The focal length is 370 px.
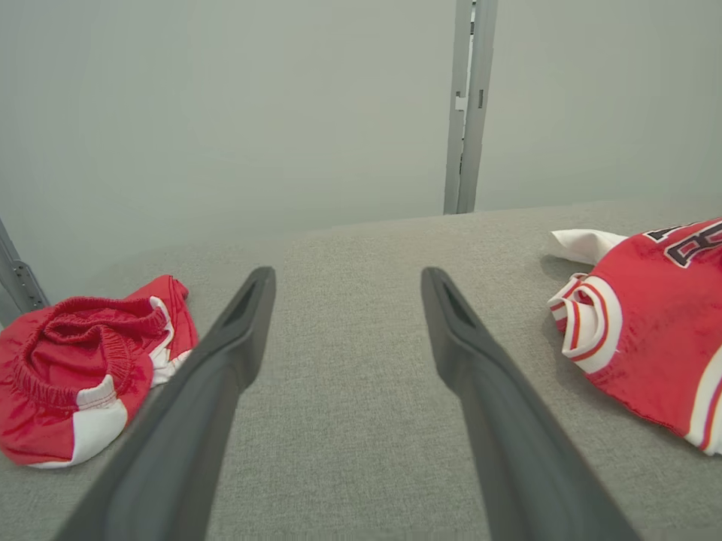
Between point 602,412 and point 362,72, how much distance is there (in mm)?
657

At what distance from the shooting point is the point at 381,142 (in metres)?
0.751

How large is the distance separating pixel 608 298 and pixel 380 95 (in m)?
0.589

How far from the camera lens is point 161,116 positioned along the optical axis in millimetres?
661

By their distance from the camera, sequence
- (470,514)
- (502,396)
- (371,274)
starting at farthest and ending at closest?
(371,274) → (470,514) → (502,396)

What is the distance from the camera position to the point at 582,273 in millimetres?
341

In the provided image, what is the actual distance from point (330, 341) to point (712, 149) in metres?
1.060

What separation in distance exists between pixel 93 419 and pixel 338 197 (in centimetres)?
64.0

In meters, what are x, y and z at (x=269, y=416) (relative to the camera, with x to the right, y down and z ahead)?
(-0.062, 0.100, 0.246)

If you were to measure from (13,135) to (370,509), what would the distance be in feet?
2.939

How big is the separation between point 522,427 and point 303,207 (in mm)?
764

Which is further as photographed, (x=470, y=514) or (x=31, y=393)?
(x=31, y=393)

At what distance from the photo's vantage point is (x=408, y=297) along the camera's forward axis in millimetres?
347

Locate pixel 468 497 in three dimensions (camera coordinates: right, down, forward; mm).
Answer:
(59, 125, 207)

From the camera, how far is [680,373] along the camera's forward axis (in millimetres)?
249

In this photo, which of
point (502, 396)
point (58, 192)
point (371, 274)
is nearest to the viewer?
point (502, 396)

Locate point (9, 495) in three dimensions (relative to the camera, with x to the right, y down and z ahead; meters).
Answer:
(-0.218, 0.141, 0.202)

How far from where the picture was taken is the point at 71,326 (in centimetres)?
27.0

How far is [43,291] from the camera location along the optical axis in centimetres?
79.9

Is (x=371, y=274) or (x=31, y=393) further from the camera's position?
(x=371, y=274)

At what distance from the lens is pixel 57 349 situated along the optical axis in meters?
0.254

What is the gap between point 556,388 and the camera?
0.260 m
